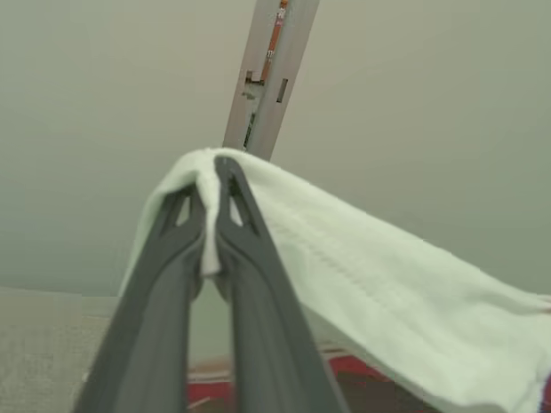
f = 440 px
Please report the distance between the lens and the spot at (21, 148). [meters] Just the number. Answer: 0.517
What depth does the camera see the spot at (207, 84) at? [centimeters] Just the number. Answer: 54.5
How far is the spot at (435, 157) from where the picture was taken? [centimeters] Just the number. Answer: 69.6
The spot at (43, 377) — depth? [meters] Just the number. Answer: 0.262
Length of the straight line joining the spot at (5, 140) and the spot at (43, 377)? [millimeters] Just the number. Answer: 369
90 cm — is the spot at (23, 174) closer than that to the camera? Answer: Yes
